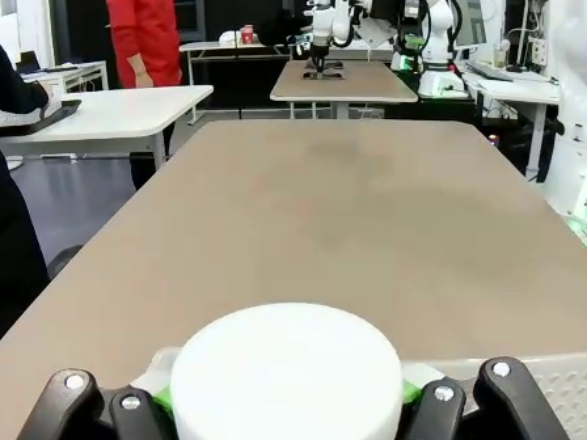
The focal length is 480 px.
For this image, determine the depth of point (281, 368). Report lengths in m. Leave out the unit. 0.10
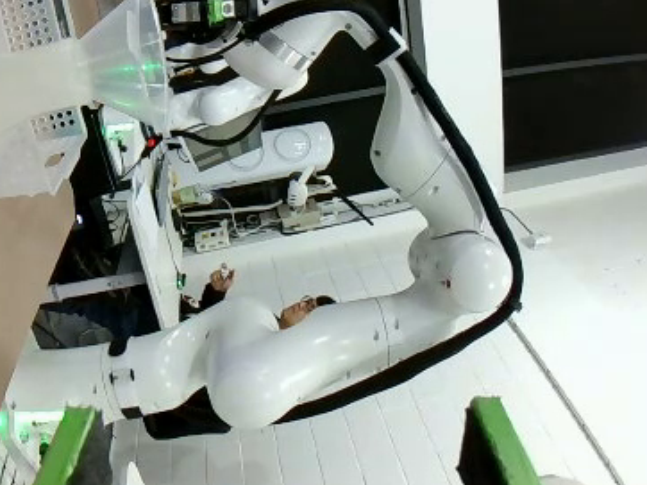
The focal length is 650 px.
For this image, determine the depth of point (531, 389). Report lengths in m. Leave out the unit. 3.39
